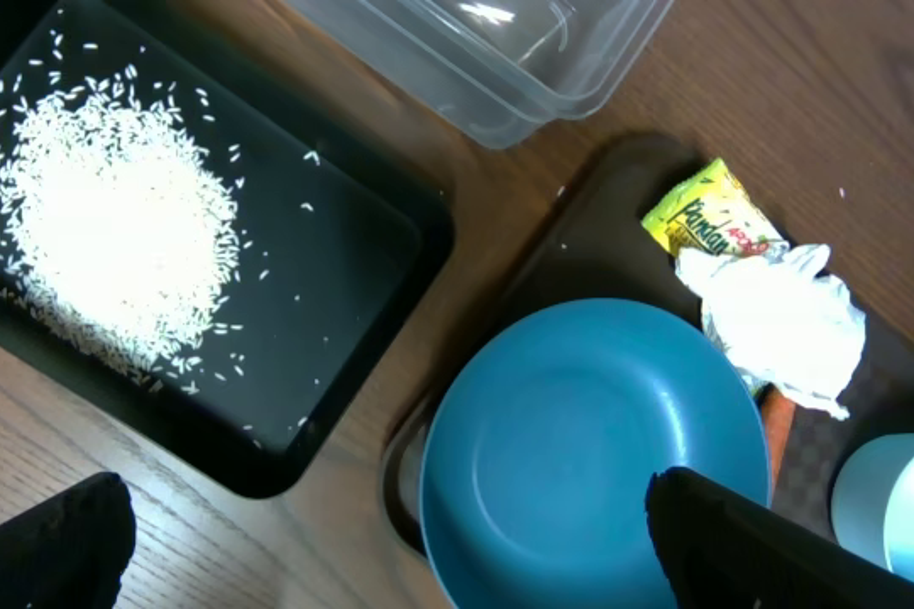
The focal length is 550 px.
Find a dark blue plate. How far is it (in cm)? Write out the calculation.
Location: (598, 398)
Endpoints: (425, 455), (765, 452)
Apparent span = √((765 - 425)² + (455 - 452)²) = 340 px
True span ≈ 19.2 cm
Distance from the camera = focal length · true span / apparent span = 550 · 19.2 / 340 = 31.1 cm
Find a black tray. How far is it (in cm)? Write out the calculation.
Location: (354, 254)
Endpoints: (31, 365), (238, 54)
Apparent span = √((238 - 31)² + (365 - 54)²) = 374 px
True span ≈ 20.5 cm
Distance from the camera = focal length · true span / apparent span = 550 · 20.5 / 374 = 30.1 cm
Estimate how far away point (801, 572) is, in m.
0.061
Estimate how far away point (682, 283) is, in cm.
35.3
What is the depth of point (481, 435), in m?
0.326
